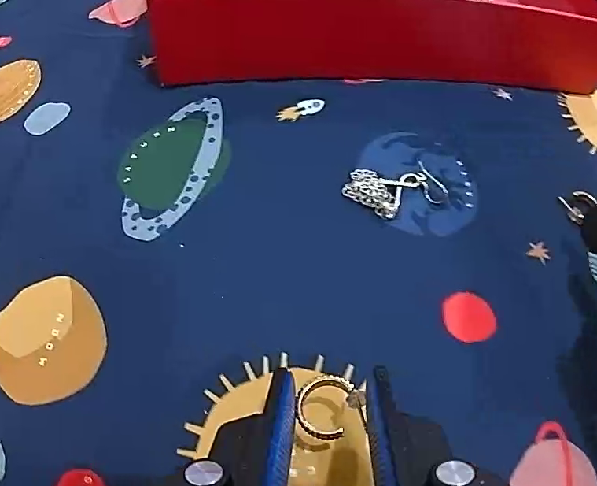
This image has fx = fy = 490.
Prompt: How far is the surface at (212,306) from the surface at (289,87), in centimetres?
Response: The distance is about 11.5 cm.

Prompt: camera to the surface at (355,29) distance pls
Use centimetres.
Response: It's 20.2 cm away.

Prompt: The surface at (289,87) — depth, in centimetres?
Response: I'd estimate 22.0 cm.

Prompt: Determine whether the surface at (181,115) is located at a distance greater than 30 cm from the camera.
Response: No.

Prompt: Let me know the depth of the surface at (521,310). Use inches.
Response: Its depth is about 6.3 in.

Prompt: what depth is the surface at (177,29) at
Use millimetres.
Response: 193 mm or so.

